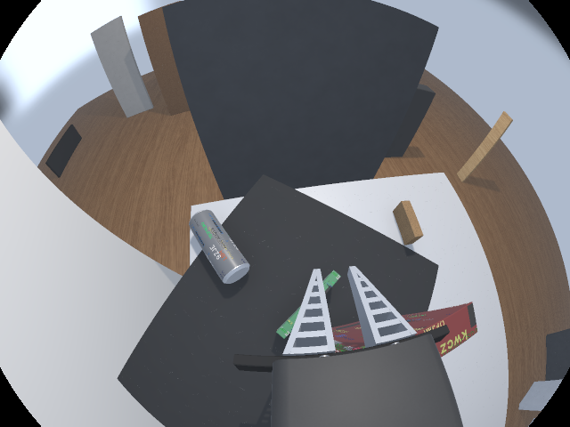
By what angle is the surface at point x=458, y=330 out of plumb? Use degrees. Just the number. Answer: 90
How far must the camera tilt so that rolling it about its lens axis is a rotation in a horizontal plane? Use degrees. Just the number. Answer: 30
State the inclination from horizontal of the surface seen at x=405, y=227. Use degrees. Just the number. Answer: 89
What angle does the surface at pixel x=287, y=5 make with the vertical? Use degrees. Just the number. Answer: 0
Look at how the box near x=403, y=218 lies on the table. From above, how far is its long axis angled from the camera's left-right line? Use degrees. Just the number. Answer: 84
